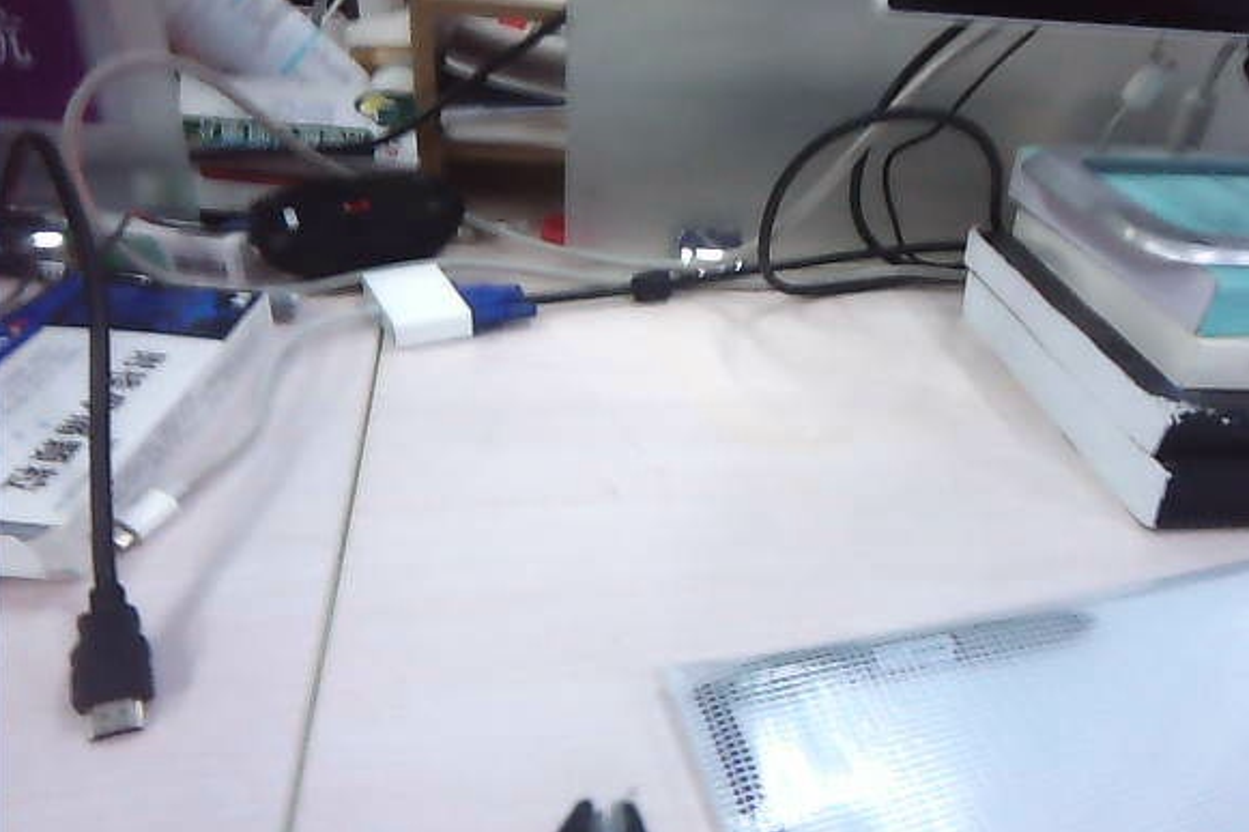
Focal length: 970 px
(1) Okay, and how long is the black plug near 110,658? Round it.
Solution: 4 centimeters
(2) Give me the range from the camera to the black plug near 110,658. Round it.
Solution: 28 centimeters
